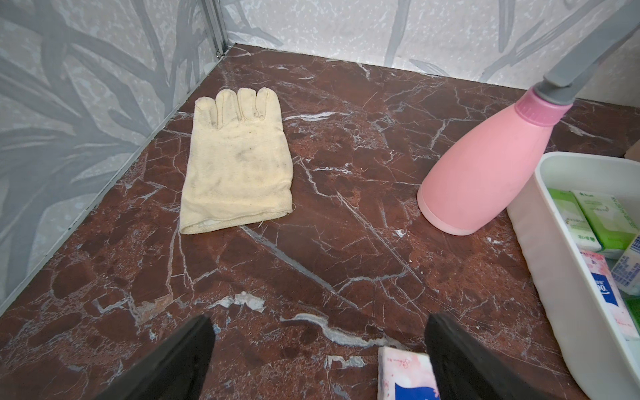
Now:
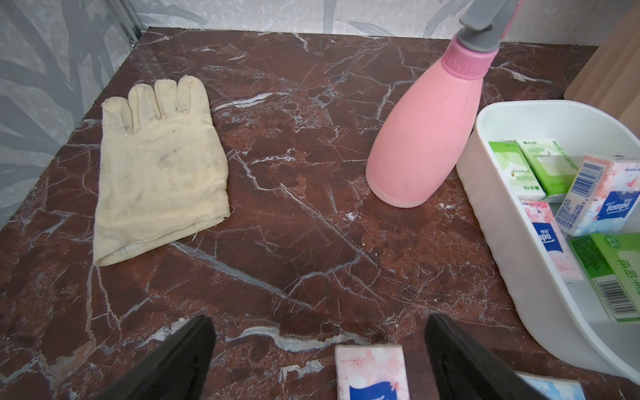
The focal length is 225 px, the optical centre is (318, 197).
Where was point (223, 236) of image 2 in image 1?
[284, 228]
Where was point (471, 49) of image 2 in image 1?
[547, 100]
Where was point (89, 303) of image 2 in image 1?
[170, 262]
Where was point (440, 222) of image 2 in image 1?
[487, 255]
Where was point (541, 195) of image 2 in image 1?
[597, 247]
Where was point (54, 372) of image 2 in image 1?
[139, 313]
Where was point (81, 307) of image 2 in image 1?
[164, 264]
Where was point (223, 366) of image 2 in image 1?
[276, 341]
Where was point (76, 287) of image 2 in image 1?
[161, 247]
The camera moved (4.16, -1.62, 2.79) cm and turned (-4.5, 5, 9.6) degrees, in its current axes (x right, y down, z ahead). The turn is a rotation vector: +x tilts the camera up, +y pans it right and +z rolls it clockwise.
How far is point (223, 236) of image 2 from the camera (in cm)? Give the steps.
Same point in image 1: (284, 228)
Lens distortion: small
Without the rotation = (284, 228) rotated by (4.5, -5, -9.6) degrees = (268, 217)
Parallax in x = 268 - 223 = 45 px
Pixels from centre = 268 - 318 = -50 px
Depth = (focal length * move right - pixels from centre * move ahead) / parallax = (225 * 4.16 - (-50) * 2.79) / 45 = (936 - (-139.5)) / 45 = 1075.5 / 45 = 23.9 cm
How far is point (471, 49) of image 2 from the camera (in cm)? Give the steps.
Same point in image 1: (547, 100)
Lens distortion: small, but non-square pixels can throw off triangulation
Depth ~ 14.3 cm
